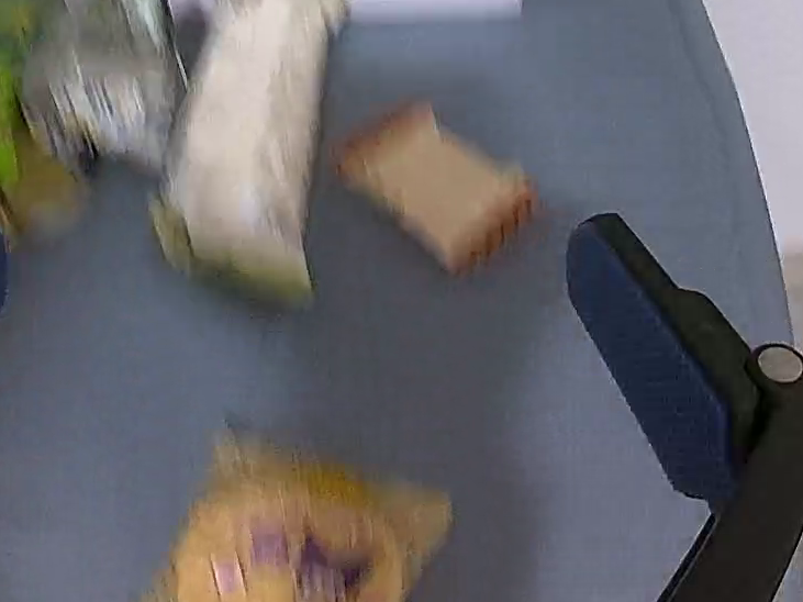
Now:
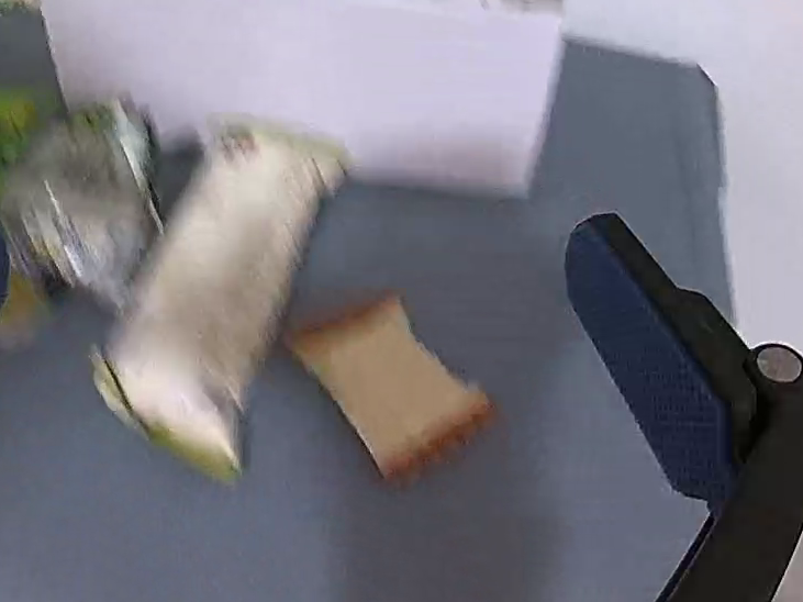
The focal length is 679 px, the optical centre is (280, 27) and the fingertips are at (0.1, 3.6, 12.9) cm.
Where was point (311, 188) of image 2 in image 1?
[320, 23]
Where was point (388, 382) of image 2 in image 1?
[434, 178]
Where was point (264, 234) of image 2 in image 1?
[285, 71]
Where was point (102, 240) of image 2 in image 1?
[133, 100]
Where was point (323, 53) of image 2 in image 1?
out of view
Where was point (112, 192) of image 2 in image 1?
[134, 54]
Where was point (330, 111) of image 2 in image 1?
out of view
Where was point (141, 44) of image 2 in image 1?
out of view
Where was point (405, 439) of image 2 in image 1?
[465, 225]
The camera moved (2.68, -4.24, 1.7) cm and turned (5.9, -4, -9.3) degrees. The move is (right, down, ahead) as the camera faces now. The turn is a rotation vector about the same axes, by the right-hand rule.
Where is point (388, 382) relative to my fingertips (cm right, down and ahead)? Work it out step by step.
Match in image 1: (434, 178)
Lens distortion: too large to triangulate
Estimated depth ≈ 25.3 cm
Right of the camera ≈ 4.5 cm
Down from the camera ≈ 14.8 cm
Offset = (right, down, depth) − fingertips = (4.5, 14.8, 25.3) − (0.1, 3.6, 12.9) = (4.4, 11.2, 12.4) cm
Would the fingertips close on that exact spot? no
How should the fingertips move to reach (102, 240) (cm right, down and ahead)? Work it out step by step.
Match in image 1: (133, 100)
Lens distortion: too large to triangulate
Estimated depth ≈ 29.1 cm
Right of the camera ≈ -8.1 cm
Down from the camera ≈ 9.7 cm
Offset = (right, down, depth) − fingertips = (-8.1, 9.7, 29.1) − (0.1, 3.6, 12.9) = (-8.2, 6.1, 16.2) cm
Would the fingertips close on that exact spot? no
